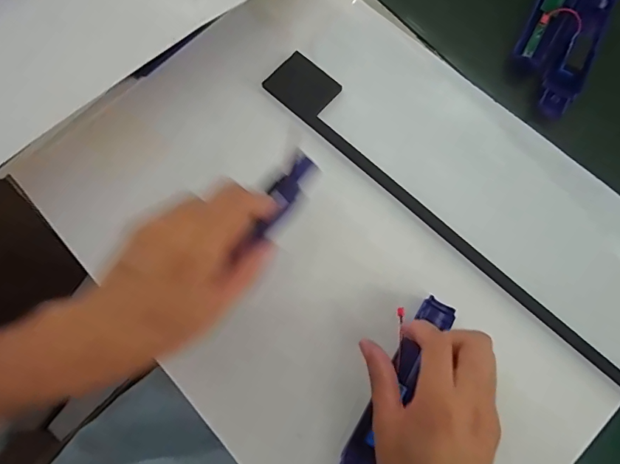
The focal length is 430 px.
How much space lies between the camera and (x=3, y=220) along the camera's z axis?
2.543 ft

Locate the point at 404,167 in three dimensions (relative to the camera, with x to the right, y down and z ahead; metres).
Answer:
(0.098, -0.067, 0.431)

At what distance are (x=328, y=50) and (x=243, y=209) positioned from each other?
0.771 ft

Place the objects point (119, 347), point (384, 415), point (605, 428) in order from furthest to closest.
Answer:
point (605, 428)
point (384, 415)
point (119, 347)

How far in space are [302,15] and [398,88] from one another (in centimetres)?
12.2

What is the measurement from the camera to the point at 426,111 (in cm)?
42.1

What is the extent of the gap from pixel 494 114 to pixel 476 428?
286 millimetres

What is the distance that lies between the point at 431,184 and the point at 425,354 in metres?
0.192

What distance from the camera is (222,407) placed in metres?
0.423

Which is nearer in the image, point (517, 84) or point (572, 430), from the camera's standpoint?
point (572, 430)

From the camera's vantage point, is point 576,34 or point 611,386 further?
point 576,34

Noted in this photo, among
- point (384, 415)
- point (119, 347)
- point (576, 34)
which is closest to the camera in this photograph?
point (119, 347)

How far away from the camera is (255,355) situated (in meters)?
0.434

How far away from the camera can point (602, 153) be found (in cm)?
78.1

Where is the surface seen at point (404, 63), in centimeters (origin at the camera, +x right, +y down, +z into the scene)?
(9.6, -17.0, 41.4)

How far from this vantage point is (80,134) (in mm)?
416

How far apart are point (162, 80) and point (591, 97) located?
80.1cm

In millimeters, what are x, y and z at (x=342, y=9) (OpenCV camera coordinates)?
(34, -226, 419)

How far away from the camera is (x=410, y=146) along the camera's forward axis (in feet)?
1.407

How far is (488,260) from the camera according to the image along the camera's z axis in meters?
0.412

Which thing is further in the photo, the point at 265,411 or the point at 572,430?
the point at 265,411

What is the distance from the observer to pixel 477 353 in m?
0.297

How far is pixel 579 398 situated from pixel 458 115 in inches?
11.06
